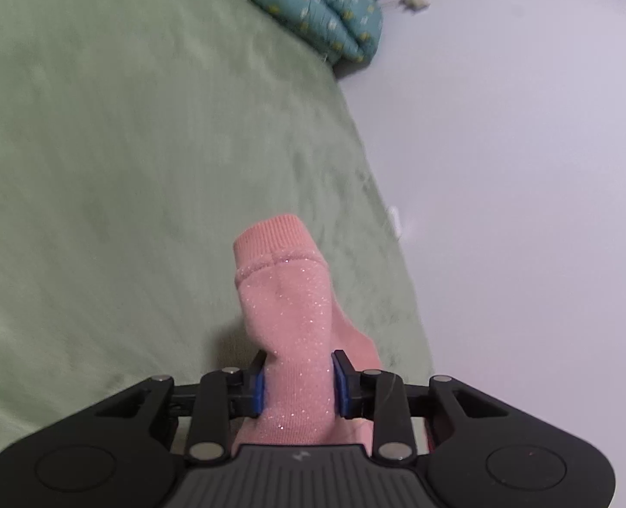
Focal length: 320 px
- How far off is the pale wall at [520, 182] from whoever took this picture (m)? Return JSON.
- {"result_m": 0.693}
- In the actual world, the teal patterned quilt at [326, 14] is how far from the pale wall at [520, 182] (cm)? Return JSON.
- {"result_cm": 83.8}
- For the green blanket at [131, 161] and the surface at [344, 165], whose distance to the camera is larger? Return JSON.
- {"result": "surface at [344, 165]"}
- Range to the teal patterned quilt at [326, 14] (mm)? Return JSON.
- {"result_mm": 896}
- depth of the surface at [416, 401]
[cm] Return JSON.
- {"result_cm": 9.3}
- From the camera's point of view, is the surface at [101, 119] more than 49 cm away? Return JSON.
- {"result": false}
